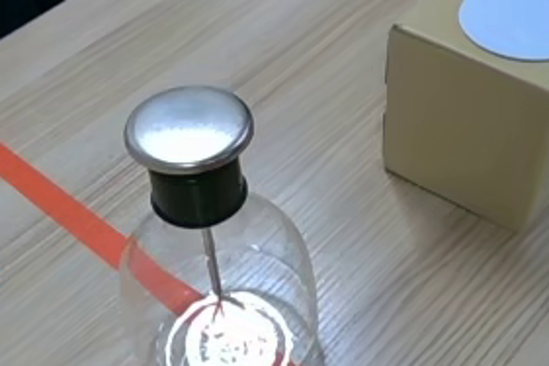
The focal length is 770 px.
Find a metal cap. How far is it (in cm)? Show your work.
Position in the image: (188, 130)
Edge pixels: (126, 131), (253, 131)
Apparent size = 253 - 126 = 127 px
Actual size: about 4.8 cm
Depth = focal length * actual size / apparent size = 770 * 4.8 / 127 = 29.1 cm
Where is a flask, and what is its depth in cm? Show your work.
Position in the image: (219, 290)
Edge pixels: (124, 256), (303, 241)
Apparent size = sqrt((303 - 124)^2 + (256 - 241)^2) = 180 px
Actual size: about 8.1 cm
Depth = focal length * actual size / apparent size = 770 * 8.1 / 180 = 34.6 cm
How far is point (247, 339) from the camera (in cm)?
34.6
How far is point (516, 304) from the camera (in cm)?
40.2
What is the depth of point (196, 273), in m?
0.328
